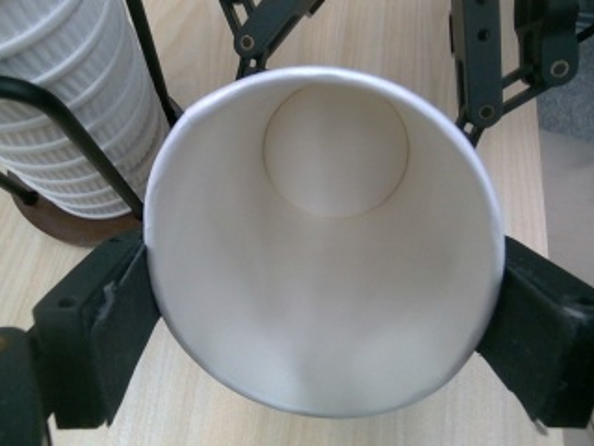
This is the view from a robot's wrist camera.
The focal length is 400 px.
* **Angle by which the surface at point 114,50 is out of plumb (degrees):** 1
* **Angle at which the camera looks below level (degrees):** 70
